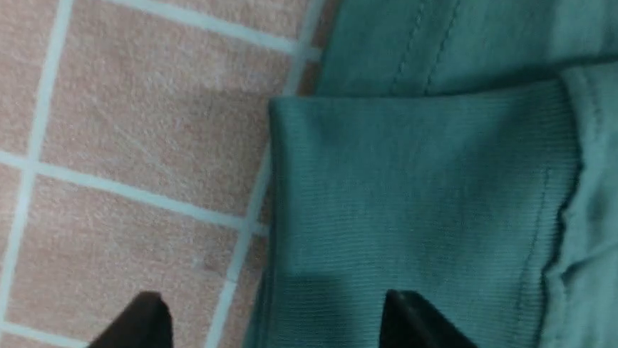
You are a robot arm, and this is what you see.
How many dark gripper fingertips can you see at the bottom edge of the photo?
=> Two.
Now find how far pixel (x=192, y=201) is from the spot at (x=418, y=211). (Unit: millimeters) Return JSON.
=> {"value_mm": 50}
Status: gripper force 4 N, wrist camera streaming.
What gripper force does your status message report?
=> The status message reports a gripper force of 4 N.
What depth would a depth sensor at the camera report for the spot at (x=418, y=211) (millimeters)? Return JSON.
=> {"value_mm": 140}
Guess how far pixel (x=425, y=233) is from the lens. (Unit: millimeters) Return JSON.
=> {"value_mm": 141}
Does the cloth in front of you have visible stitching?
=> Yes, there are lines of stitching on the cloth.
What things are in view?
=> I can see a folded piece of fabric with stitched seams, a tiled surface with pale lines, and two dark gripper tips.
